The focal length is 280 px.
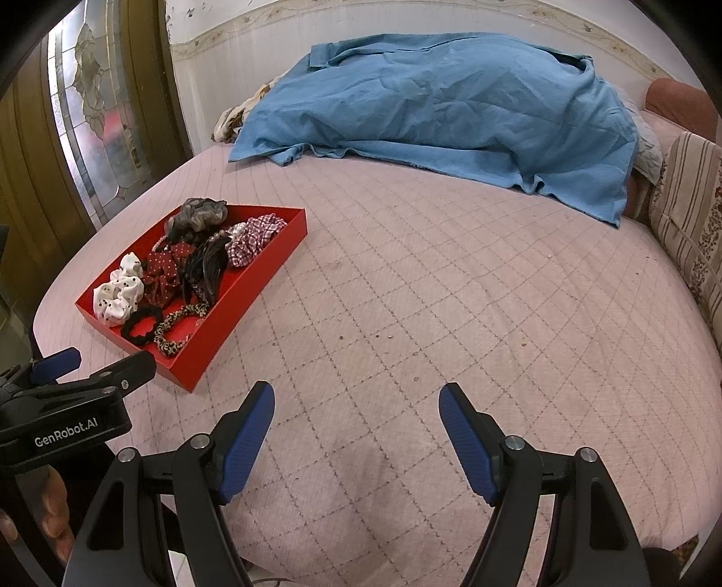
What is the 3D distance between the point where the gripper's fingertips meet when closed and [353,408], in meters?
0.060

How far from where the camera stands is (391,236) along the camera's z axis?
32.6 centimetres

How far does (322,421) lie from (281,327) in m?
0.094

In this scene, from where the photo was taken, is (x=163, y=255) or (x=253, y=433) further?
(x=163, y=255)

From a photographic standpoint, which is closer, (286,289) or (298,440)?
(298,440)

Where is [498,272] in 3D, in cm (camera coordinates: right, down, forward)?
(15.9, -4.3, 27.8)

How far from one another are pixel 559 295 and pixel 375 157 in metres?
0.454

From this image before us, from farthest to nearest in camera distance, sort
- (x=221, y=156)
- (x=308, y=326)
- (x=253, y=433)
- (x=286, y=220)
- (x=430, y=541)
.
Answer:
(x=221, y=156), (x=286, y=220), (x=308, y=326), (x=430, y=541), (x=253, y=433)

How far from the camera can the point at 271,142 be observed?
1.890 ft

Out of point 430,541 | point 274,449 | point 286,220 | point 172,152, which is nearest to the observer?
point 430,541

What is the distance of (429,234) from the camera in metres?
0.329

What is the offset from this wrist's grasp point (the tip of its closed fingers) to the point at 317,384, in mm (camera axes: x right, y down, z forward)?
(-29, 17, 66)

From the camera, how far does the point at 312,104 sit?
0.509m

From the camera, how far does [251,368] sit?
205mm

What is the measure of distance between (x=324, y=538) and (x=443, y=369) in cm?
14.7

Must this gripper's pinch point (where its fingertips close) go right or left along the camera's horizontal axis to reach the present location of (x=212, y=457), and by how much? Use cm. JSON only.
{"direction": "left", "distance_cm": 4.3}

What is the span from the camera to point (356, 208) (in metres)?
0.376

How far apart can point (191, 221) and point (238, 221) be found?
0.077 m

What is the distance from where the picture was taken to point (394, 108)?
462mm

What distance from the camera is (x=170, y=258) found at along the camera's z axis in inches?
9.91

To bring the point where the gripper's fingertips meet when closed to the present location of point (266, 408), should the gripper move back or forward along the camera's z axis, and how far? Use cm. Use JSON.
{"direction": "back", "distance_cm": 3.2}

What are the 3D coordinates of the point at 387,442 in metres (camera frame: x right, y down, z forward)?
(0.020, 0.085, 0.164)

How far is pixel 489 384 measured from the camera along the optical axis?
0.188 metres

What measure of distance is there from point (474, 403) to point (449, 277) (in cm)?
13.9

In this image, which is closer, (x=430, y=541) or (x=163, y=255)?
(x=430, y=541)

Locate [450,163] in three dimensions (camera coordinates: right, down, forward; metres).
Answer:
(0.191, -0.301, 0.483)

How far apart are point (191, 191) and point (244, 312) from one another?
0.454m
